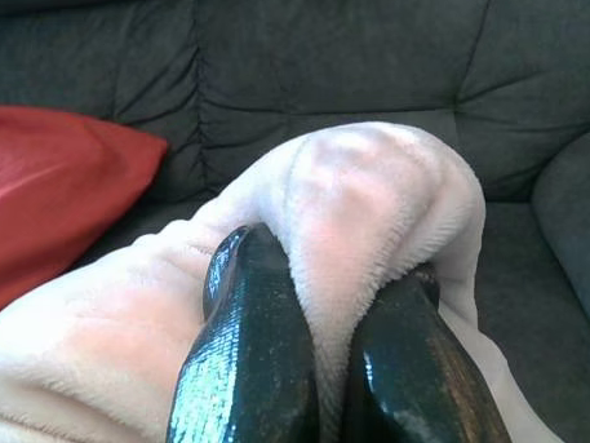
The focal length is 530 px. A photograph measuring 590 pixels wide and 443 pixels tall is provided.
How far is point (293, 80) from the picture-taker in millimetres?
740

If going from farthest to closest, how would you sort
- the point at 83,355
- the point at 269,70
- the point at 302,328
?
1. the point at 269,70
2. the point at 83,355
3. the point at 302,328

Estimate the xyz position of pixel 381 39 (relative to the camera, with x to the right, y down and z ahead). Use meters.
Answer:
(0.115, -0.244, 0.695)

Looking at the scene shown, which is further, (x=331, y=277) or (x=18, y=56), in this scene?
(x=18, y=56)

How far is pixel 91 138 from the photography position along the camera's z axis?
0.768 meters

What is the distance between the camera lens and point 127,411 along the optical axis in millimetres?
79

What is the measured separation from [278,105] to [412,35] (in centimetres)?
20.8

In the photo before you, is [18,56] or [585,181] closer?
[585,181]

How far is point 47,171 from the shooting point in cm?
70.5

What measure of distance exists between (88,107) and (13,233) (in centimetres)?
27.6

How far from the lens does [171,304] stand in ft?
0.316

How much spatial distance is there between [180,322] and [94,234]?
2.139 ft

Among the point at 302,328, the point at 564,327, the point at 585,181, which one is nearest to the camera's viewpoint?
the point at 302,328

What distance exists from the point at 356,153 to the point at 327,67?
673mm

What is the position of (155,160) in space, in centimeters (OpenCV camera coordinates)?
(-21.5, -9.5, 79.4)

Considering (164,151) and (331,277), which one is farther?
(164,151)

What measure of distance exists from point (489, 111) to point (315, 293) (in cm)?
69.1

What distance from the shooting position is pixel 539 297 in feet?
1.811

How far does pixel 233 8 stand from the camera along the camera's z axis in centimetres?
75.2

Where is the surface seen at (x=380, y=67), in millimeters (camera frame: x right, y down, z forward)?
(115, -209, 704)

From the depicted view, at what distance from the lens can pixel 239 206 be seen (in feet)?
0.344

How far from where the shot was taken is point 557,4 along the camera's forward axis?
64.4cm

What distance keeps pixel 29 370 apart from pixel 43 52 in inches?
34.38
